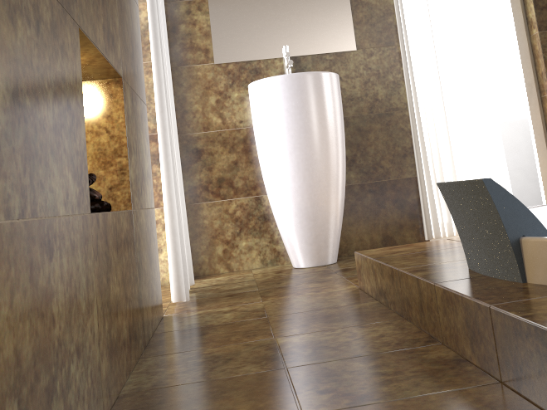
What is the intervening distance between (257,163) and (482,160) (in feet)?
3.93

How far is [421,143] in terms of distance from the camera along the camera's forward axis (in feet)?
12.3

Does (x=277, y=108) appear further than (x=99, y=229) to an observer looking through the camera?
Yes

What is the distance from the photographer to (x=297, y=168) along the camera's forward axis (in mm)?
3355

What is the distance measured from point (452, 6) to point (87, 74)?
2543 millimetres

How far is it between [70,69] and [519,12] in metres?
3.33

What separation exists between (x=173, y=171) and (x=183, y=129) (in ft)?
3.58

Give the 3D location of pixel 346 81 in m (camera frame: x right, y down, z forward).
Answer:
(0.39, -0.65, 3.79)

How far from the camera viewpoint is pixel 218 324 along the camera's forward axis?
2.21m

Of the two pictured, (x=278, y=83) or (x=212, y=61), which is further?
(x=212, y=61)

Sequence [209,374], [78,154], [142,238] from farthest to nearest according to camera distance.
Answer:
1. [142,238]
2. [209,374]
3. [78,154]

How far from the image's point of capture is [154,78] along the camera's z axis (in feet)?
8.77

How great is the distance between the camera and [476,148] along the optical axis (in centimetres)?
379

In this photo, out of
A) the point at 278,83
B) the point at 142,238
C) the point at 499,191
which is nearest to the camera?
the point at 499,191

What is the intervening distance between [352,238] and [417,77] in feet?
3.01

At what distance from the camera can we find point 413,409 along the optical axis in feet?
3.87

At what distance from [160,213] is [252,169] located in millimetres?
532

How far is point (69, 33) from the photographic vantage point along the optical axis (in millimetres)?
1268

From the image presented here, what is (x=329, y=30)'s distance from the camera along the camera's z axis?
3.77 meters

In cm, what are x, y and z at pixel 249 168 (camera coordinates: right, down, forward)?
(-12, -19, 376)

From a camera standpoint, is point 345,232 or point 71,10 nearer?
point 71,10

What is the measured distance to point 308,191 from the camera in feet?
11.1

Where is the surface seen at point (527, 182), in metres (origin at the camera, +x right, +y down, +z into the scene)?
(2.30, -0.20, 6.49)
